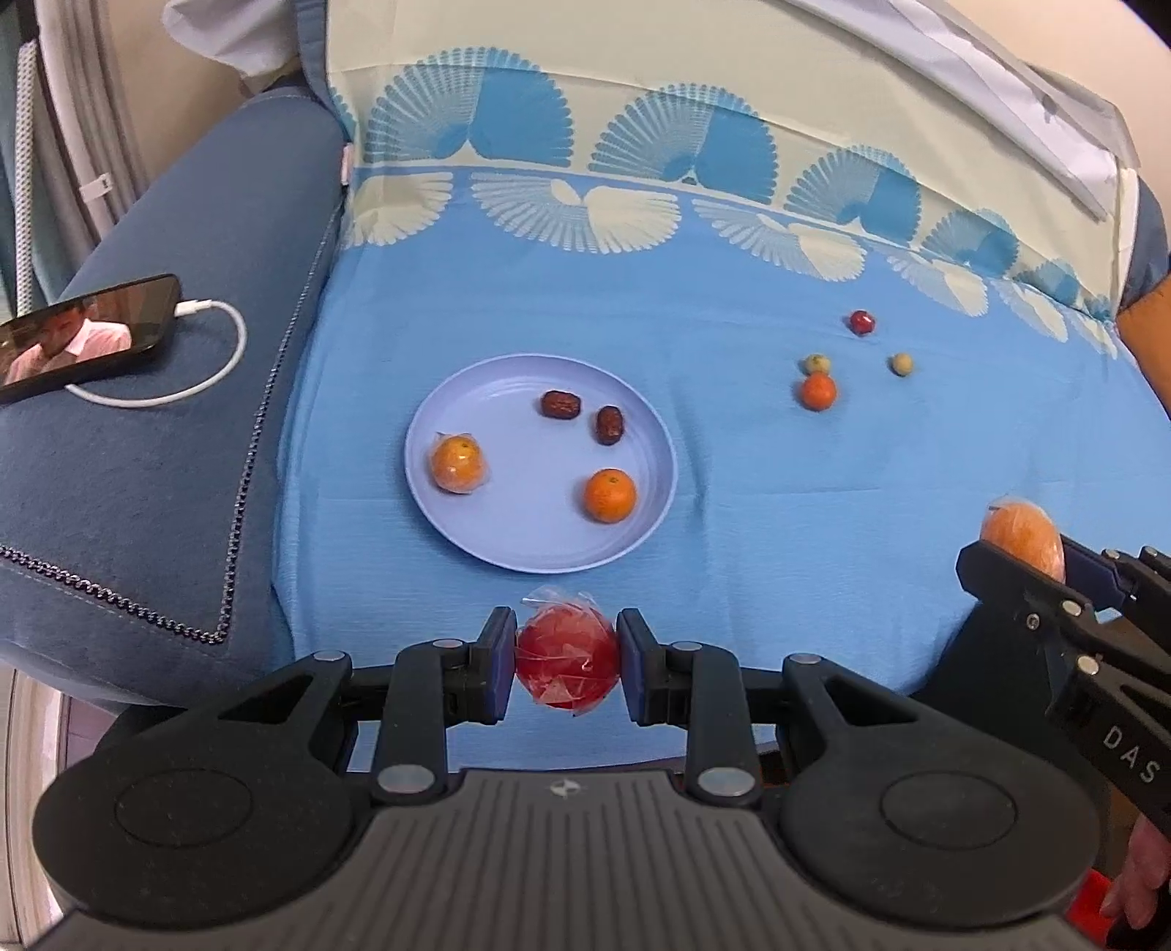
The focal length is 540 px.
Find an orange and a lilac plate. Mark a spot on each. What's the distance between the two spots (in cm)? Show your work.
Orange: at (612, 493), depth ≈ 38.3 cm
Lilac plate: at (522, 519), depth ≈ 39.1 cm
Gap across the image ≈ 6.7 cm
Depth gap = 39.1 - 38.3 = 0.8 cm
Straight-line distance = sqrt(gap across the image^2 + depth gap^2) = sqrt(6.7^2 + 0.8^2) = 6.7 cm
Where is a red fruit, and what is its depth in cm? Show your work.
Position in the image: (567, 652)
Edge pixels: (530, 620), (606, 695)
Apparent size = sqrt((606 - 530)^2 + (695 - 620)^2) = 107 px
True size ≈ 2.8 cm
Distance = focal length * true size / apparent size = 540 * 2.8 / 107 = 14.1 cm
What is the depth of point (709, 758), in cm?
6.5
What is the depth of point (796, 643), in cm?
36.4
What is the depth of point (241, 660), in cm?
26.2
